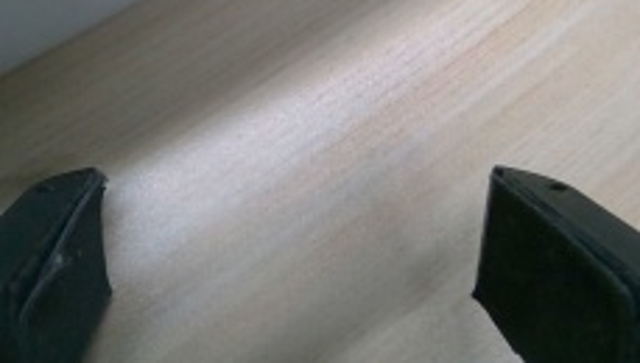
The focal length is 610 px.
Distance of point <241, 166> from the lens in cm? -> 11.3
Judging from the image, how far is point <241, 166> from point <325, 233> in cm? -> 2.0
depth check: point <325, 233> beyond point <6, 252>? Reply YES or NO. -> YES
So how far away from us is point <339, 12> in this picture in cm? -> 12.5
